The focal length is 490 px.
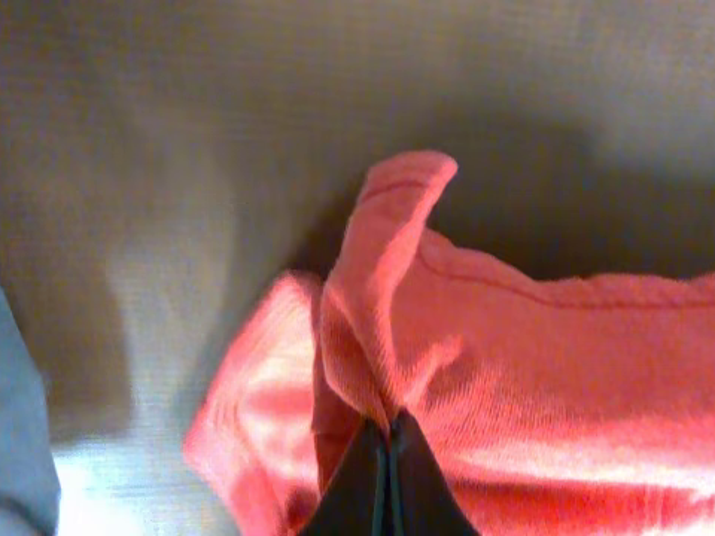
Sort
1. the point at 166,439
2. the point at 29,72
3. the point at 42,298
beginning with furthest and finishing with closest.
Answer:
the point at 166,439
the point at 42,298
the point at 29,72

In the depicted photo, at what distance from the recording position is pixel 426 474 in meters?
0.068

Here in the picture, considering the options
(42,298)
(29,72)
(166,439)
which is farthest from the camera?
(166,439)

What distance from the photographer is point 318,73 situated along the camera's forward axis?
192 millimetres

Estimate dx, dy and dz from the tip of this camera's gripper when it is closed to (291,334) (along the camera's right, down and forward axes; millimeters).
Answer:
(-33, -7, 107)

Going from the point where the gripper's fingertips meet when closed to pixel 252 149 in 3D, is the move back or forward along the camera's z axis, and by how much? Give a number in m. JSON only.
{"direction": "forward", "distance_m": 0.103}

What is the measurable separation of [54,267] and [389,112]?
15.0 centimetres

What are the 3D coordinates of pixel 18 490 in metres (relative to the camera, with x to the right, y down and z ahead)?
(-0.125, 0.083, 0.188)

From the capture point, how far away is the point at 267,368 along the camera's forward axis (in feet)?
0.673

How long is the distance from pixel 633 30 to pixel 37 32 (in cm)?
23.4

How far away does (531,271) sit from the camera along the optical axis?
8.83 inches

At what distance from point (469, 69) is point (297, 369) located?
14.4cm

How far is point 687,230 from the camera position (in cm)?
22.5

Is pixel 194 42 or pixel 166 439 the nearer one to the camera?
pixel 194 42

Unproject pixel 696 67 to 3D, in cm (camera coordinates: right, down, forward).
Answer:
(15.2, -9.0, 20.4)

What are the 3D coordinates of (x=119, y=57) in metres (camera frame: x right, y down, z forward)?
(-0.088, -0.078, 0.185)

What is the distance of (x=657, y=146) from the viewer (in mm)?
212

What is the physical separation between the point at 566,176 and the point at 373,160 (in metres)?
0.089

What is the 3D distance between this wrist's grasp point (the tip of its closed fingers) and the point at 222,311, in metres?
0.137

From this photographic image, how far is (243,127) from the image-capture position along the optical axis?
0.641ft

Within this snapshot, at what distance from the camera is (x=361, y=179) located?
0.205 meters

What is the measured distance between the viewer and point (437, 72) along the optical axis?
196mm

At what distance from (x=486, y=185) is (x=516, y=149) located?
0.020 metres

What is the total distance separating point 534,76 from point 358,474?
7.34 inches

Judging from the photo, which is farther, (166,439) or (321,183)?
(166,439)

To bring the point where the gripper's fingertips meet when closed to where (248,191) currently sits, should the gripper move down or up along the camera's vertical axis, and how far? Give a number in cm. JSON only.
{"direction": "up", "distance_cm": 6.5}

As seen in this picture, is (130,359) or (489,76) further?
(130,359)
